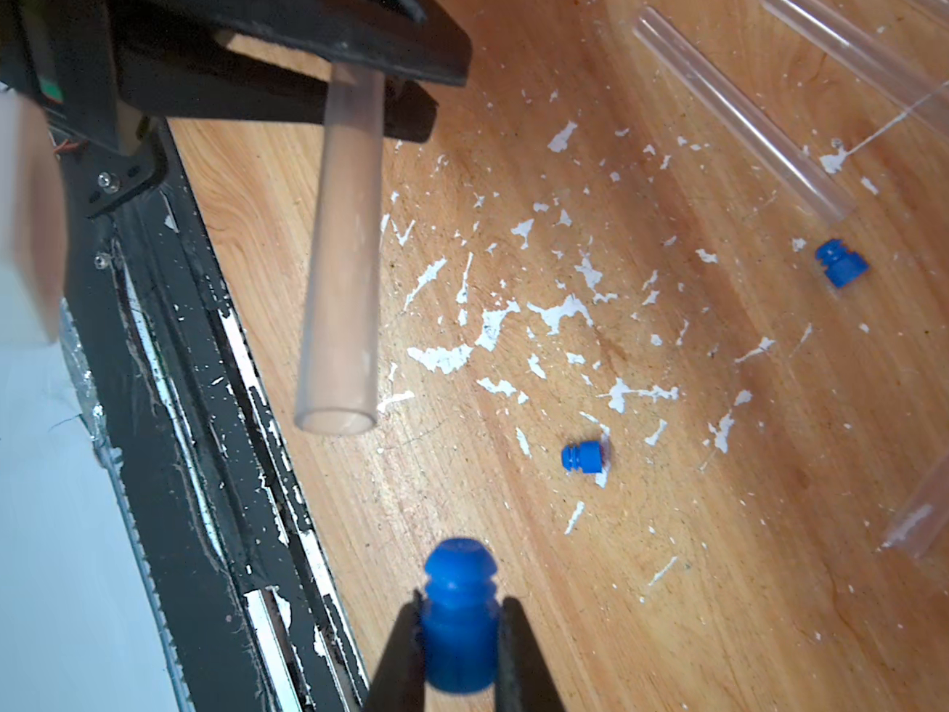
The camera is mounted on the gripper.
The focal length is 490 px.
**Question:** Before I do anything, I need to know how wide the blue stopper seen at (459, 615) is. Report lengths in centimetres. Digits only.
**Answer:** 1.4

